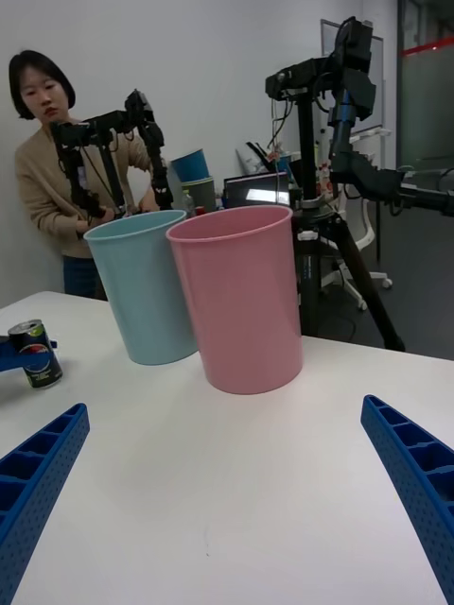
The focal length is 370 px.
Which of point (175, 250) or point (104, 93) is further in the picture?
point (104, 93)

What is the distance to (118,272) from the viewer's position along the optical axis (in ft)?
1.778

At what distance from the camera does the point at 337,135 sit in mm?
694

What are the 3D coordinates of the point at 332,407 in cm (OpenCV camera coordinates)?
(13.1, 12.3, 44.5)

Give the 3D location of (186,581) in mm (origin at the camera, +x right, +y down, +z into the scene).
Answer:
(-29, 223, 296)

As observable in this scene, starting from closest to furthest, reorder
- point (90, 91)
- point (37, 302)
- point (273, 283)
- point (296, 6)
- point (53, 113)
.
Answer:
point (273, 283), point (37, 302), point (53, 113), point (90, 91), point (296, 6)

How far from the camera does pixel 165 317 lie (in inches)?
22.83

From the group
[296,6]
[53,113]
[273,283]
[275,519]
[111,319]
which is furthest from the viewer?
[296,6]

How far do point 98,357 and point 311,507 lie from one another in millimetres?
457

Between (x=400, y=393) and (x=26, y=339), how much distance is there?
542 mm

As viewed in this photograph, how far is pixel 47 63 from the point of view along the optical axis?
1249 millimetres

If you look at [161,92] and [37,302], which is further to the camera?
[161,92]

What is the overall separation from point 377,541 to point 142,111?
119.0 centimetres

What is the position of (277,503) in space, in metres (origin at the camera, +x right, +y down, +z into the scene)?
(0.051, 0.186, 0.346)

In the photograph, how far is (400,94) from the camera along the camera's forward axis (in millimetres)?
4684

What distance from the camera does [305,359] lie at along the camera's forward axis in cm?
55.1

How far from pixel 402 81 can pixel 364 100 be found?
5.085 meters

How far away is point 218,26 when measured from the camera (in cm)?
229.3

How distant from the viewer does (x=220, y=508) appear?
0.351m

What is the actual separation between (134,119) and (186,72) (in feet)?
4.285

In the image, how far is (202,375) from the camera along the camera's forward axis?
1.839 feet

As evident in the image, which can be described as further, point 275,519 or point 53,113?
point 53,113

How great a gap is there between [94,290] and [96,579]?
138.8 cm
